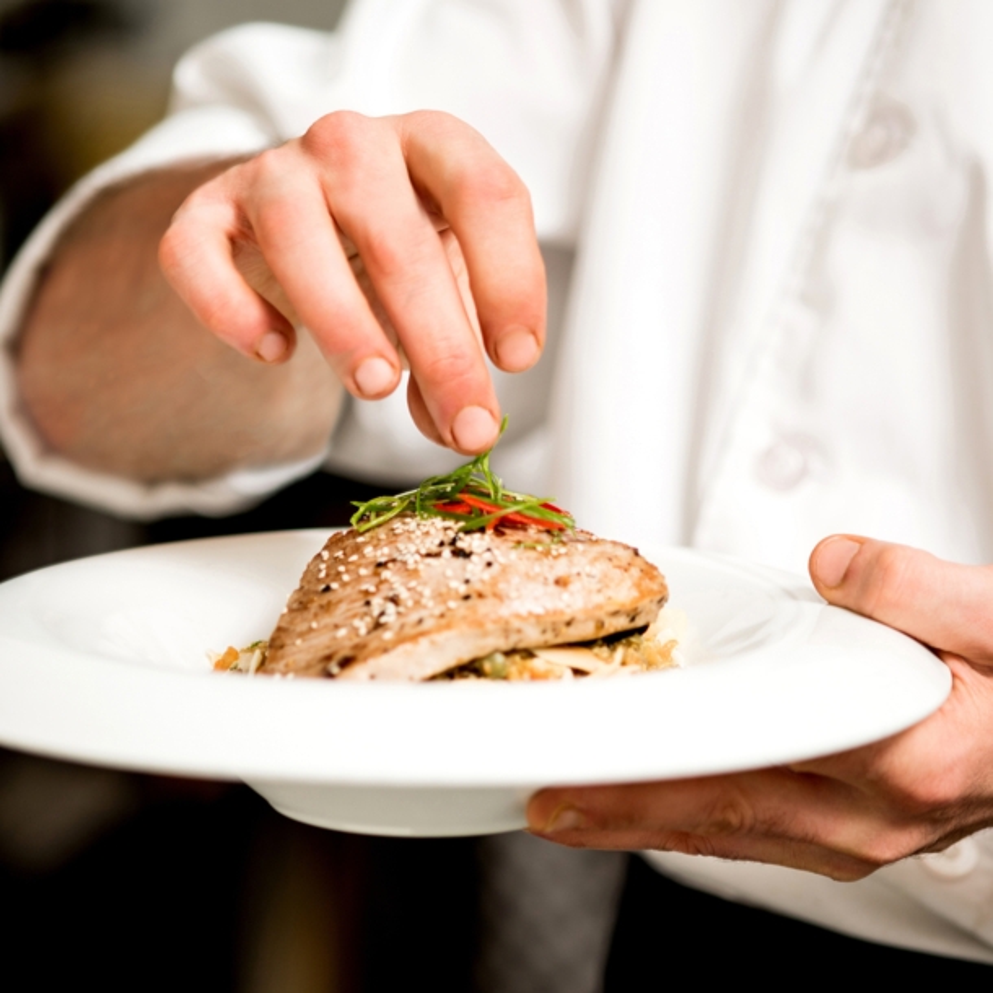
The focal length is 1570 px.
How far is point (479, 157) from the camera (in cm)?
47.6
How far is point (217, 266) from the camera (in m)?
0.47
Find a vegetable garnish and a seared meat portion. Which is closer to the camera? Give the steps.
Vegetable garnish: at (466, 502), depth ≈ 50.4 cm
Seared meat portion: at (453, 599), depth ≈ 44.4 cm
Compare the depths: 44.4 < 50.4
Closer: seared meat portion
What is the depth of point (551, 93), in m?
0.74
